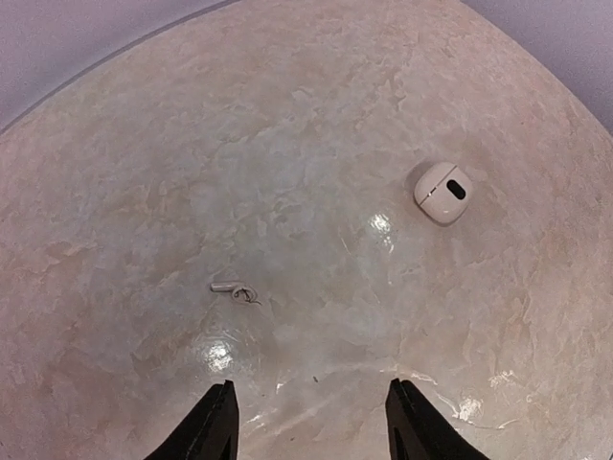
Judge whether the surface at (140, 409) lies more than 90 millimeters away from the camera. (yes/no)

yes

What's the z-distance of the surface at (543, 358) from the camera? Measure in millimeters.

230

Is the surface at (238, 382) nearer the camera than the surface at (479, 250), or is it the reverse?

surface at (238, 382)

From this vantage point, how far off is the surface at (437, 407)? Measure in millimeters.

212

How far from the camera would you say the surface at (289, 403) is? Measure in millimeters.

208

